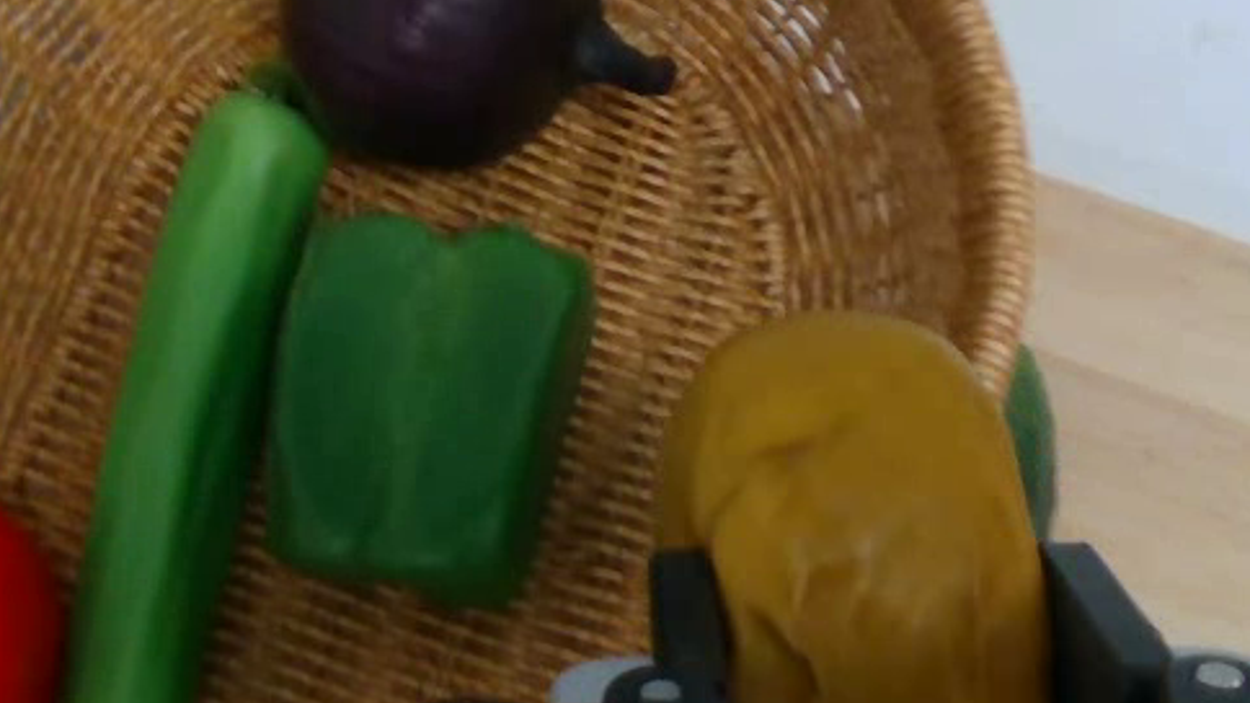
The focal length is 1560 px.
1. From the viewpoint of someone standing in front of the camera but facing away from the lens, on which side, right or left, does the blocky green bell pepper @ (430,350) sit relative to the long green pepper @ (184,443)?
right
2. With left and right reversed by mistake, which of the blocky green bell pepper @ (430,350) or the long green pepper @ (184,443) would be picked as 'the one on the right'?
the long green pepper
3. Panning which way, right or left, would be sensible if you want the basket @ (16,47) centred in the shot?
left
